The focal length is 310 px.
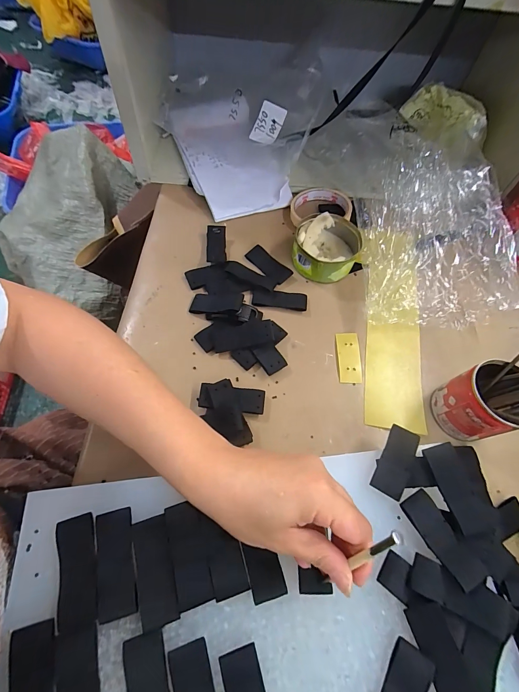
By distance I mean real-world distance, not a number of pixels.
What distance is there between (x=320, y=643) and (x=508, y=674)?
13.6 centimetres

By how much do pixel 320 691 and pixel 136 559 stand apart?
0.498 ft

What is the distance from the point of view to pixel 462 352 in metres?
0.39

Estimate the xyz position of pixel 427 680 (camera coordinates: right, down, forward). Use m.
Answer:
(0.113, 0.225, 0.211)

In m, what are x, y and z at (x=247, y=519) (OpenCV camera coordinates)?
(-0.008, 0.108, 0.196)

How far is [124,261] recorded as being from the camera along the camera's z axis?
0.60m

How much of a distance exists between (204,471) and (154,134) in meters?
0.51

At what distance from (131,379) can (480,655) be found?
31.6 cm

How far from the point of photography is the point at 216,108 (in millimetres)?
507

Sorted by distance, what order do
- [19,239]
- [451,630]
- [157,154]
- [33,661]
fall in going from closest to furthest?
[33,661] < [451,630] < [157,154] < [19,239]

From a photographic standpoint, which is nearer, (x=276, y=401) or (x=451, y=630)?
(x=451, y=630)

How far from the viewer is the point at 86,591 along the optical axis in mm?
219

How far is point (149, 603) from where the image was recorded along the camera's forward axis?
21.8cm

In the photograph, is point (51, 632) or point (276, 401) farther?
point (276, 401)

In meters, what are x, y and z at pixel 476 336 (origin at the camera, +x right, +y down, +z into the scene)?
(0.273, -0.012, 0.395)

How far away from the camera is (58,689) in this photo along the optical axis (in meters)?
0.20

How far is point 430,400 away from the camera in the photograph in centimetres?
34.7

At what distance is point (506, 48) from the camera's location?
582mm

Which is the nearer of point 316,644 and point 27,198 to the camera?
point 316,644

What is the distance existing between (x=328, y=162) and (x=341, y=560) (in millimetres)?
519

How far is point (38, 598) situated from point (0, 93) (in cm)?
247.8

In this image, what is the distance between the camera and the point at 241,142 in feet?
1.63

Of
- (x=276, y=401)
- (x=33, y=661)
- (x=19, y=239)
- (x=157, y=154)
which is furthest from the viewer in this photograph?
(x=19, y=239)
